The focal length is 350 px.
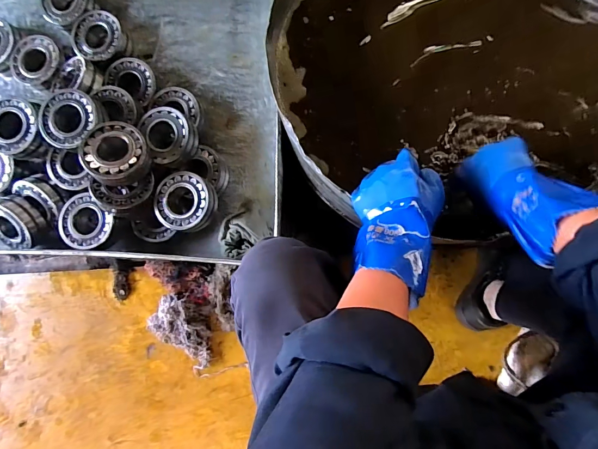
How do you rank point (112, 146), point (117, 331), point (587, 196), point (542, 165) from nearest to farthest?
point (587, 196) → point (542, 165) → point (112, 146) → point (117, 331)

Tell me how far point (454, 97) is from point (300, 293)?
41.4 cm

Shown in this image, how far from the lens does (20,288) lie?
2.935 ft

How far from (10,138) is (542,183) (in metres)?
0.839

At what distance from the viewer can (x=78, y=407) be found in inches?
34.73

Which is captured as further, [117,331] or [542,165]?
[117,331]

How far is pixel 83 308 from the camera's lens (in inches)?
33.86

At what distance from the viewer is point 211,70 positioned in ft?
2.468

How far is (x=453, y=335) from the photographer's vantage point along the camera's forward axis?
806mm

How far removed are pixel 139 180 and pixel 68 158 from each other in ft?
0.531

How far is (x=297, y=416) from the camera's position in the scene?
0.224m

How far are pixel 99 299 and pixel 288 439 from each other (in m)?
0.802

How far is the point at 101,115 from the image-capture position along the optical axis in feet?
2.204

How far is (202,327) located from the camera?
0.811m

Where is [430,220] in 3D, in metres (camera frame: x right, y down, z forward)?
(0.163, -0.004, 0.427)

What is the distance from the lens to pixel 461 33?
0.545 meters

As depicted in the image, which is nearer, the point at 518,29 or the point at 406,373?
the point at 406,373

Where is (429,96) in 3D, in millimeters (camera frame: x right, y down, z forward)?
(208, -202, 548)

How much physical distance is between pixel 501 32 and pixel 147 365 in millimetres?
1003

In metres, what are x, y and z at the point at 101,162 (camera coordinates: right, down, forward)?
(-0.343, -0.107, 0.611)

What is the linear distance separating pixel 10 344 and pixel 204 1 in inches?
38.05

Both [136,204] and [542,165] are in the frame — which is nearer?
[542,165]

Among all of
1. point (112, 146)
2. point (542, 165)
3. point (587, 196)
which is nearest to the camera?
point (587, 196)
